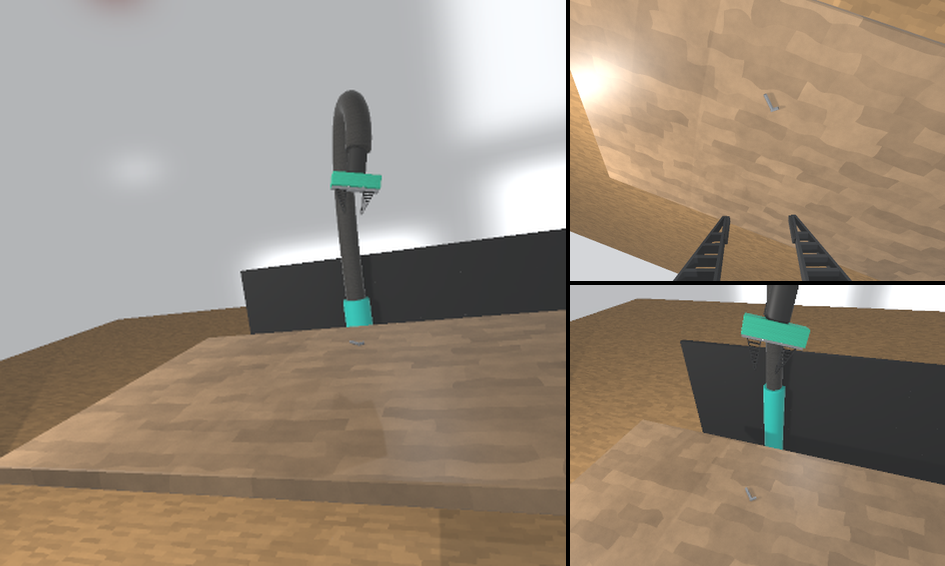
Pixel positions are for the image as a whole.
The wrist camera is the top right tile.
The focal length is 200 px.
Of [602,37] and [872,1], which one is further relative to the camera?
[872,1]

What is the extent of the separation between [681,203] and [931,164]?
754 mm

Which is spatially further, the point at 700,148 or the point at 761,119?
the point at 700,148

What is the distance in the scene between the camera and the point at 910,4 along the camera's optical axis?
767 mm

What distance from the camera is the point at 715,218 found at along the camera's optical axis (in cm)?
213.0

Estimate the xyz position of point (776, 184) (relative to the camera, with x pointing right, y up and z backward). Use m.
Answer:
(0.052, -0.121, -0.573)

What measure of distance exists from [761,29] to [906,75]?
0.245 meters

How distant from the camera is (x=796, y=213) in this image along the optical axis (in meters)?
0.639

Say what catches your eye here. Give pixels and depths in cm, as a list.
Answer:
- hex key (770, 104): 41.5 cm

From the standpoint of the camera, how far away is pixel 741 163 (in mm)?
554

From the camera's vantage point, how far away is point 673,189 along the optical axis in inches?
28.34

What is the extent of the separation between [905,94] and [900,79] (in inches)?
1.23

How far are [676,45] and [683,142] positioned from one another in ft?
0.838

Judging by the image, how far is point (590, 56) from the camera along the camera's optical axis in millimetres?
446

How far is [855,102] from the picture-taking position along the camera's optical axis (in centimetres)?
38.2

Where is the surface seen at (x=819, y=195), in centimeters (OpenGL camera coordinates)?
(16.8, -15.0, -56.3)

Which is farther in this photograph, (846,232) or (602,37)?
(846,232)

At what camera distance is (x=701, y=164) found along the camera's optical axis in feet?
1.953
